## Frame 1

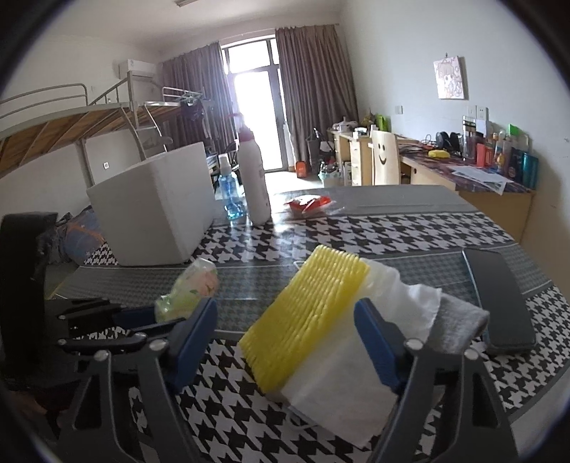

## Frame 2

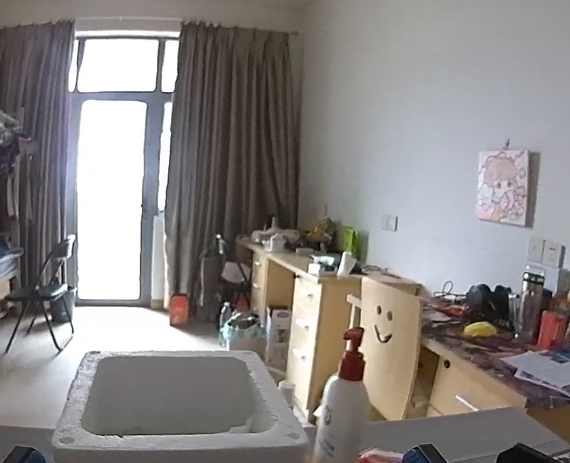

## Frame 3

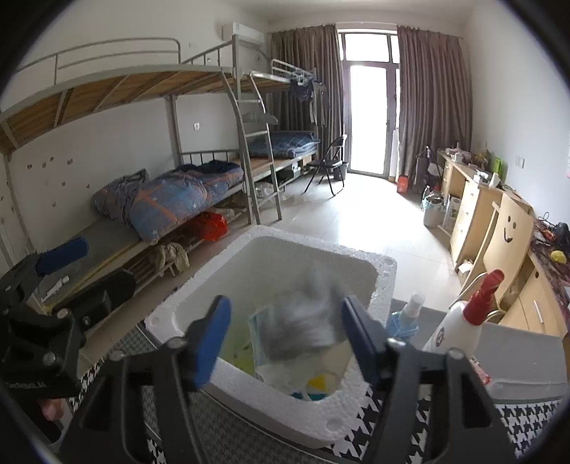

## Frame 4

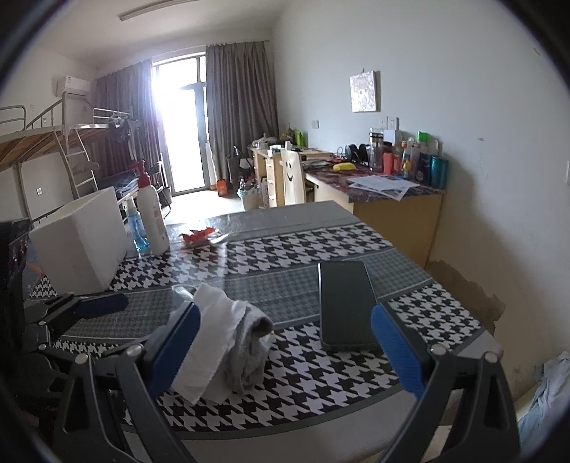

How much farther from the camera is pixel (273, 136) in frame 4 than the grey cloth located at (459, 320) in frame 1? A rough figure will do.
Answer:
133 inches.
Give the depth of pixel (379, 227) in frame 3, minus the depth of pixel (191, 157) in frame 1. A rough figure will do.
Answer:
67 inches.
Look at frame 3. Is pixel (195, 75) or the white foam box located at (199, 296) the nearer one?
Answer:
The white foam box located at (199, 296).
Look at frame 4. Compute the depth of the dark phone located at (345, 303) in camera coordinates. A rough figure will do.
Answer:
Roughly 10 inches.
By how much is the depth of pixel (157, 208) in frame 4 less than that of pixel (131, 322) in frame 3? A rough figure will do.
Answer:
30 inches.
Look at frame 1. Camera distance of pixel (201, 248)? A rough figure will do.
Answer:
Roughly 14 inches.
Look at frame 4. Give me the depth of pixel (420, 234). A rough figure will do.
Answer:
Roughly 35 inches.
